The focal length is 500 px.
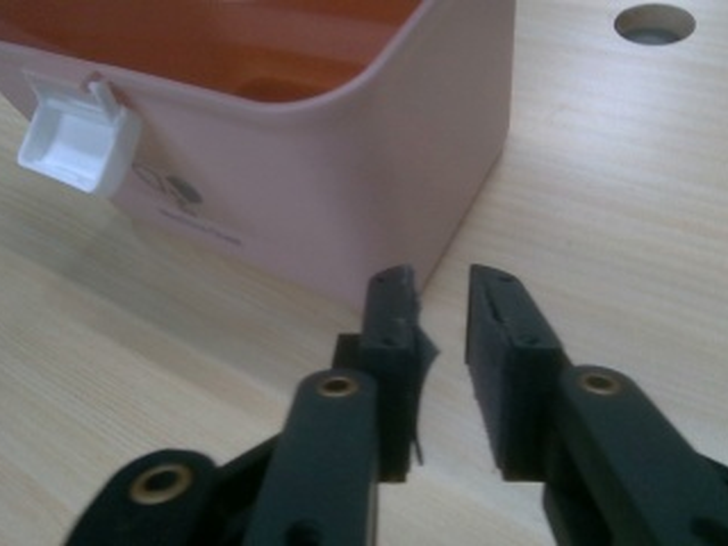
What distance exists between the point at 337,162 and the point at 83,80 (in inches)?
3.49

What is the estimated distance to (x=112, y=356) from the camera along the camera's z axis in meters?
0.259

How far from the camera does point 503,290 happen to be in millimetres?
93

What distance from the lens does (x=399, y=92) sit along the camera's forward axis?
152 millimetres

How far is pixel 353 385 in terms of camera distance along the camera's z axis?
0.073 m

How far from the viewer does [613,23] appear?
33.0 centimetres

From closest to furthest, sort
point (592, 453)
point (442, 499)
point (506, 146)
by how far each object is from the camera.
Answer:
point (592, 453), point (442, 499), point (506, 146)

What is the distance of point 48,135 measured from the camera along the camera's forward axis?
0.193 metres

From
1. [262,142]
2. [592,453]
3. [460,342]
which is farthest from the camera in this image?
[460,342]

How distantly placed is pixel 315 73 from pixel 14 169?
23.0 cm

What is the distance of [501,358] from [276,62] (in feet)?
1.070

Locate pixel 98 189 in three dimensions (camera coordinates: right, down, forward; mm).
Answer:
(-90, -28, 173)

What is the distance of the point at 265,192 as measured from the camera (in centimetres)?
18.2

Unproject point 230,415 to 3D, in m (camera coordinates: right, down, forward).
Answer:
(-0.059, 0.064, 0.225)

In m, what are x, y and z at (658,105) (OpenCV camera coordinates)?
(0.172, -0.098, 0.277)

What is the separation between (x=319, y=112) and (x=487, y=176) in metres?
0.161

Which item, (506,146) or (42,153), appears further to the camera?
(506,146)

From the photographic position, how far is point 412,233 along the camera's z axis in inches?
8.05

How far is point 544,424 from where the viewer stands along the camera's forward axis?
0.252 feet

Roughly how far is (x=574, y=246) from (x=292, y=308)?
5.59 inches

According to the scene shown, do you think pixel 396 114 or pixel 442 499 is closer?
pixel 396 114

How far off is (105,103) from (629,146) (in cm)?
25.2

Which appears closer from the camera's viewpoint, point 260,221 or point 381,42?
point 260,221
